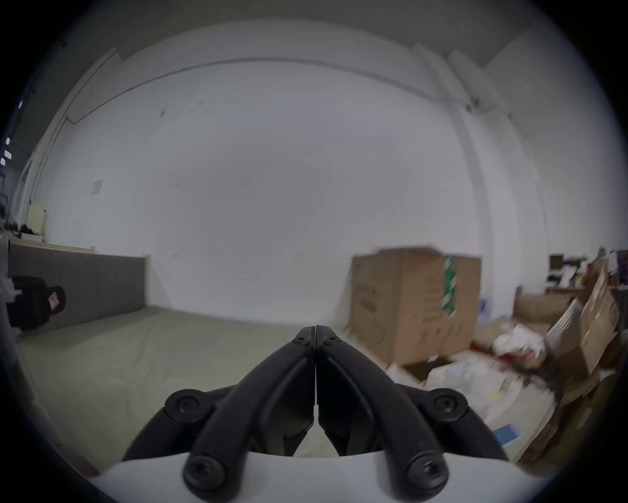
please estimate depth for point (175, 215)
Use m.
Answer: about 1.08 m
please estimate depth for point (374, 140)
Use m.
Answer: about 1.43 m
please estimate depth for point (272, 136)
Use m.
Answer: about 1.28 m
please estimate depth for point (368, 212)
Use m.
Answer: about 1.35 m
please estimate depth for point (308, 313)
Use m.
Answer: about 1.20 m
please estimate depth for point (270, 110)
Use m.
Answer: about 1.31 m
How far away from the viewer does point (446, 249) sit, in m?
Answer: about 1.46 m
Can you measure point (368, 212) to point (374, 140), in m?
Answer: about 0.72 m
